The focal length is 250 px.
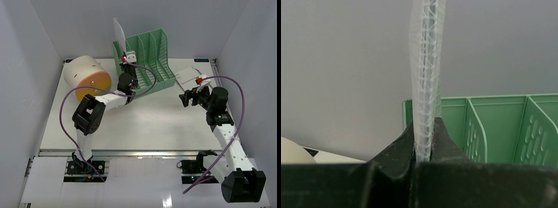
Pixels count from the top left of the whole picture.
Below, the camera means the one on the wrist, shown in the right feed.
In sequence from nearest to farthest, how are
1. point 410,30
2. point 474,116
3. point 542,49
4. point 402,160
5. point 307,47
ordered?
point 402,160, point 474,116, point 542,49, point 410,30, point 307,47

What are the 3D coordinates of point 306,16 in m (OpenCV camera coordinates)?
(-0.210, -0.163, 0.469)

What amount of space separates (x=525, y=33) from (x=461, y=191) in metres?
0.381

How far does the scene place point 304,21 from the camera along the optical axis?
475 millimetres

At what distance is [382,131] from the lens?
21.68 inches

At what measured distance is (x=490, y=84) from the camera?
0.417 meters

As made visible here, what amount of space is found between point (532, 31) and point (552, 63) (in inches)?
2.34

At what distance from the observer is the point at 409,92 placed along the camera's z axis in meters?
0.481

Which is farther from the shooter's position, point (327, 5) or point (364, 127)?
point (364, 127)

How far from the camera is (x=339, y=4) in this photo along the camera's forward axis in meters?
0.436

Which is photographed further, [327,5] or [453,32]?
[327,5]

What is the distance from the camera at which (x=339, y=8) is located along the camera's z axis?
1.440ft

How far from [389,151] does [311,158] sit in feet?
0.930

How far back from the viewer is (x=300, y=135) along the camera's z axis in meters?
0.650

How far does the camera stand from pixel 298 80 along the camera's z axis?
55.6cm

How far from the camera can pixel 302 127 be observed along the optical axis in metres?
0.632

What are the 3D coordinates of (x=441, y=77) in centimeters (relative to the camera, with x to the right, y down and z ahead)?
(4.0, -4.7, 44.1)

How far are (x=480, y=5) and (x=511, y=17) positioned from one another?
50 mm

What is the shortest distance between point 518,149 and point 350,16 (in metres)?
0.354

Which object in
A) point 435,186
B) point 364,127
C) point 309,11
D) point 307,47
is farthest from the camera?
point 364,127

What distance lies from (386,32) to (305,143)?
399 millimetres

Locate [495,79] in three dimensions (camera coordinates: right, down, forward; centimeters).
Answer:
(12.8, -4.1, 41.0)

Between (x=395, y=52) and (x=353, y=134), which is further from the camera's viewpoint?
(x=353, y=134)
